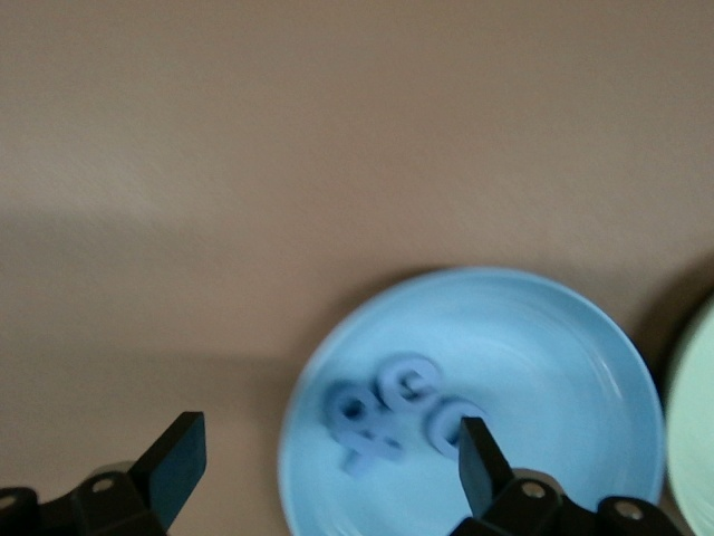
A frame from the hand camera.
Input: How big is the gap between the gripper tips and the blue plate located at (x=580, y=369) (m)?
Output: Approximately 0.146 m.
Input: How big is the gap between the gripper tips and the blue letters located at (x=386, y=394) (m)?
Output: Approximately 0.066 m.
